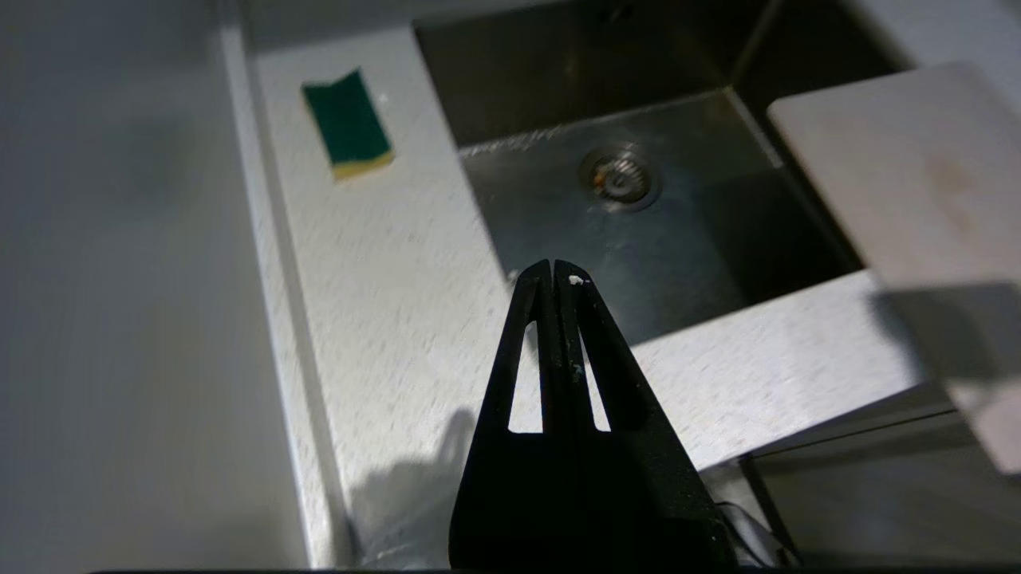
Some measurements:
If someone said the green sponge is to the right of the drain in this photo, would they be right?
No.

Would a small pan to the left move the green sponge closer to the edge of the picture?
No.

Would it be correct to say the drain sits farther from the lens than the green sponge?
Yes.

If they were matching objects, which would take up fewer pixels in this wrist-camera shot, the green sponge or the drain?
The drain.

